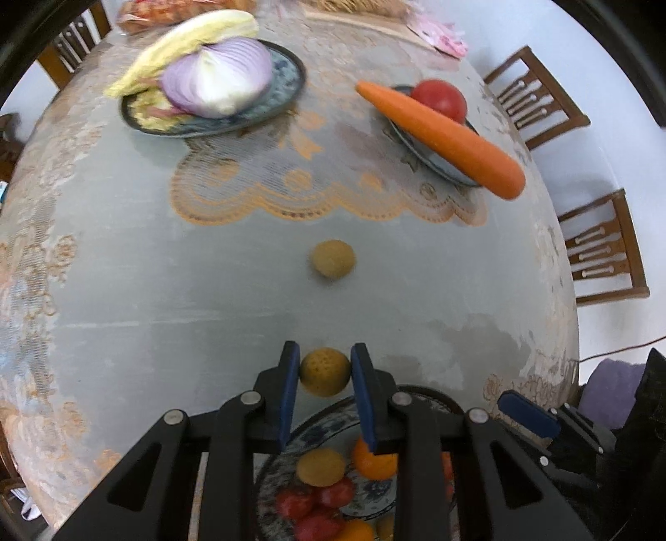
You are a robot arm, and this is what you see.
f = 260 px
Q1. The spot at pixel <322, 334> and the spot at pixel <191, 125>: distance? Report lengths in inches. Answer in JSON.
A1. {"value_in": 7}

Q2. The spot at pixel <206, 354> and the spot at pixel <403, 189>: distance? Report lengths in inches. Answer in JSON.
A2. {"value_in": 8}

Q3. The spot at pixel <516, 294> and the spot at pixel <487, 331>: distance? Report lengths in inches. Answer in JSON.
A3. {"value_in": 3}

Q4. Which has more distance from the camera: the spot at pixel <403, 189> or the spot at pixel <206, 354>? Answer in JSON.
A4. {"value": "spot at pixel <403, 189>"}

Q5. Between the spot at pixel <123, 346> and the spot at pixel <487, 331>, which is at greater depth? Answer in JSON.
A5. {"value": "spot at pixel <487, 331>"}

